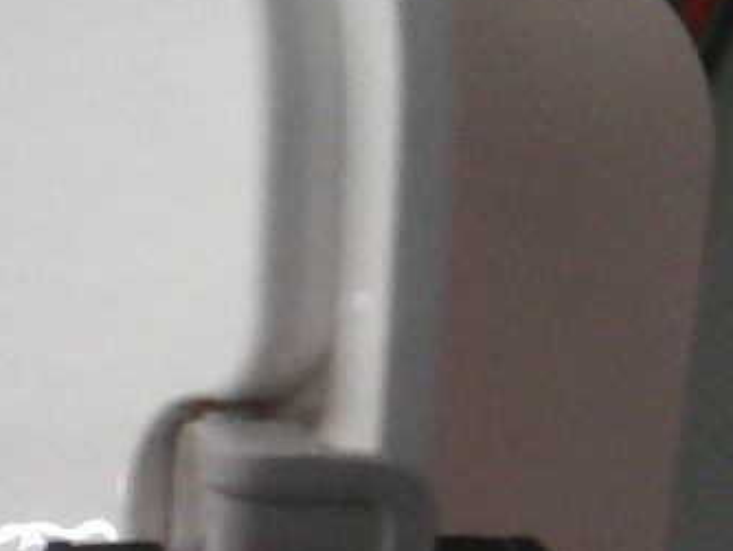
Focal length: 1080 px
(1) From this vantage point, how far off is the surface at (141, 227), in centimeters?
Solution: roughly 11.3 cm
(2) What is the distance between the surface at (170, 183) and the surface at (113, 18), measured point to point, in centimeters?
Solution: roughly 1.9 cm
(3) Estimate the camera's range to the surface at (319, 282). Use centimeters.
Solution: roughly 10.1 cm
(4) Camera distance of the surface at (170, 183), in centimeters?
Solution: roughly 11.0 cm
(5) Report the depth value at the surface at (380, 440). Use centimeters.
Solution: roughly 9.5 cm
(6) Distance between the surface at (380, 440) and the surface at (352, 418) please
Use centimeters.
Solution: roughly 0.4 cm
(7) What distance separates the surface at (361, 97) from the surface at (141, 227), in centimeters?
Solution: roughly 2.8 cm
